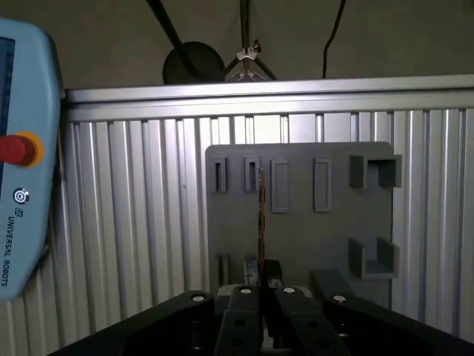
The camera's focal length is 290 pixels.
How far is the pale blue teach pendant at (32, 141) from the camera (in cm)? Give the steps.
Physical span ≈ 25.8 cm
Endpoints: (32, 24), (32, 272)
Span in the image = 272 − 24 = 248 px
Distance from the camera = focal length × physical span ÷ span in the image = 290 × 25.8 ÷ 248 = 30.2 cm
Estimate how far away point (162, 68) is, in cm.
119.0
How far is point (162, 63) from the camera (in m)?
1.189
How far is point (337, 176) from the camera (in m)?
0.323
